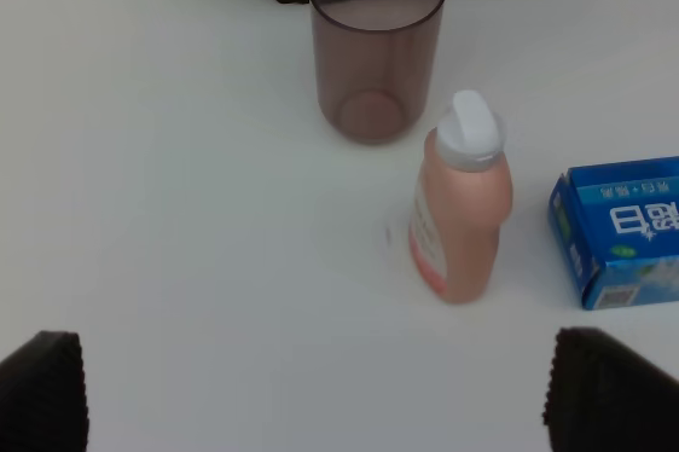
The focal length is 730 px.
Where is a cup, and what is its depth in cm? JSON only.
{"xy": [378, 38], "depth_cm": 36.3}
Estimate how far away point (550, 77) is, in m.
0.478
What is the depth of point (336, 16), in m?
0.377
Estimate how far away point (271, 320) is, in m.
0.384
